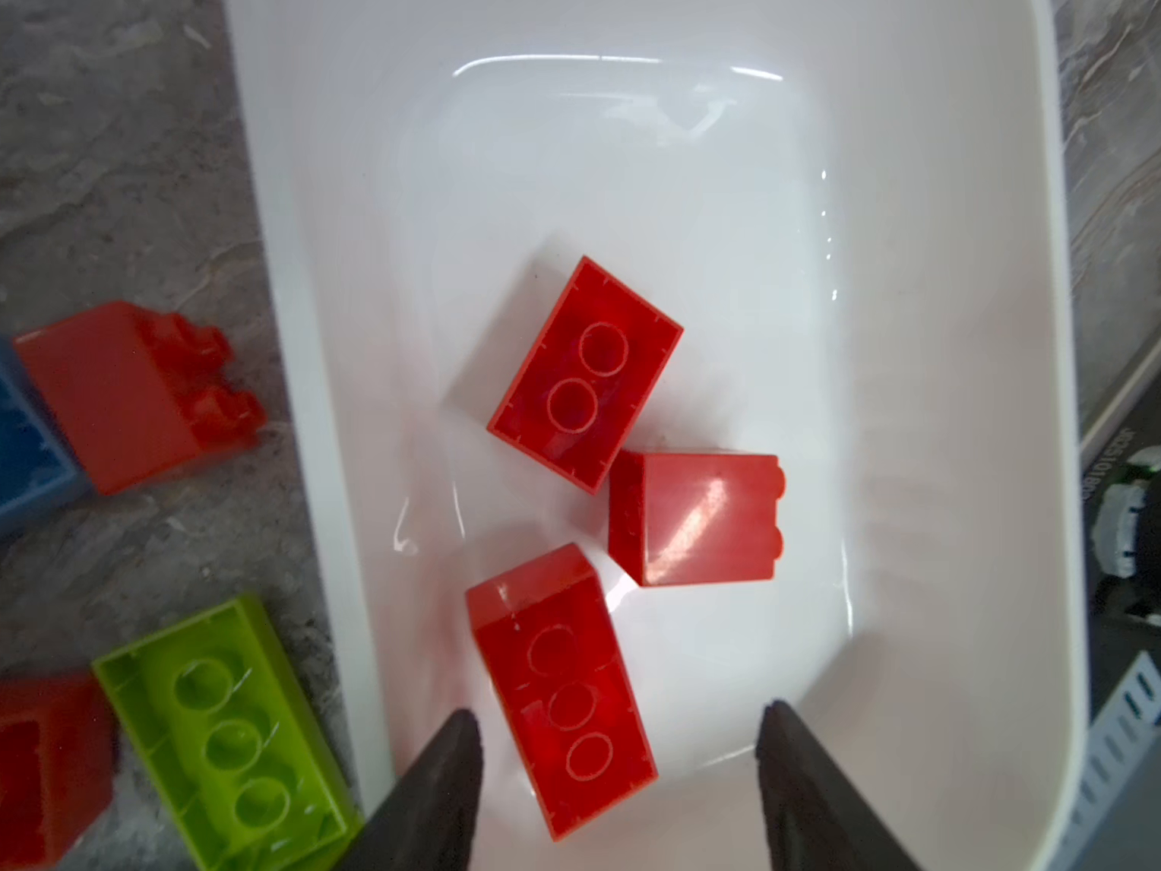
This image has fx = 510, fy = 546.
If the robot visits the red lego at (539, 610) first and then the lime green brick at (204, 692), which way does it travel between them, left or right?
left
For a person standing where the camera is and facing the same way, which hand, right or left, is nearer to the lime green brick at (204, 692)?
left
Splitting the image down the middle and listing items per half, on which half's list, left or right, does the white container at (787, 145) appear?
right
